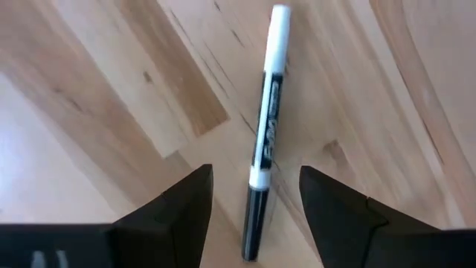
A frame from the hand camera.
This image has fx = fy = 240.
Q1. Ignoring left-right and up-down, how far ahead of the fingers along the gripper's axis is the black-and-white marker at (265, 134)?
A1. 1.9 cm

